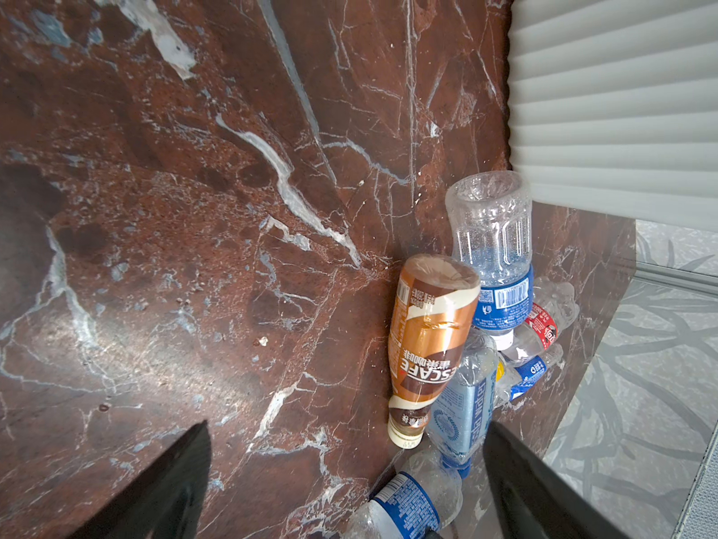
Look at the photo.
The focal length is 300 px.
Please determine how far apart the surface at <414, 108> and the surface at <94, 29> are.
(A) 30 cm (B) 18 cm
Answer: (B)
Is the distance from the camera to the surface at <431, 21> smaller than the distance from the camera to the surface at <94, 29>?
(A) Yes (B) No
Answer: (B)
Given the surface at <269, 140> and the surface at <581, 260>, return the one closer to the camera.
(A) the surface at <581, 260> (B) the surface at <269, 140>
Answer: (B)
